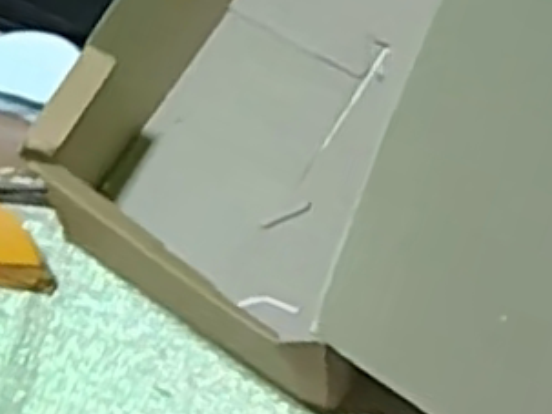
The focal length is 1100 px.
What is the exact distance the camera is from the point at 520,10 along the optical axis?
2.253 feet

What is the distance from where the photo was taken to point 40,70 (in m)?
0.720

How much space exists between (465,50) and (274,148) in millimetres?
138

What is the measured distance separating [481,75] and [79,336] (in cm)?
28.7

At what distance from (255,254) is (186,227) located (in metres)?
0.046

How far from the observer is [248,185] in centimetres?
70.2

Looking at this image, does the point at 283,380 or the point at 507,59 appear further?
the point at 507,59

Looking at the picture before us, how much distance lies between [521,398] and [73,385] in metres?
0.252

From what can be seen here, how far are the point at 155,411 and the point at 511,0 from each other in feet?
1.076

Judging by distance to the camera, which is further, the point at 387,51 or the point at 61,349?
the point at 387,51

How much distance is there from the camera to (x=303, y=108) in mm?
731

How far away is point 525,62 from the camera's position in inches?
27.00

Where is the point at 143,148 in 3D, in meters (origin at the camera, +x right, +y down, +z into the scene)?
(-0.086, -0.038, 0.713)

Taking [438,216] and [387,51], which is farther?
[387,51]

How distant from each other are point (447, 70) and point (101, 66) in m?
0.203

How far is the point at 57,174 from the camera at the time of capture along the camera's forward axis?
0.595 m

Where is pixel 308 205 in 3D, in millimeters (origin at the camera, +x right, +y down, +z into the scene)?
(20, -1, 697)

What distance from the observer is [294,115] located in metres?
0.728

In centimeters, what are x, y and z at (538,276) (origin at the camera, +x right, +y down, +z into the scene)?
(15.0, 3.9, 65.1)

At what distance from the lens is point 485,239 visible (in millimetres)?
643

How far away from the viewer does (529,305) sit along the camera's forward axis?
2.099 feet
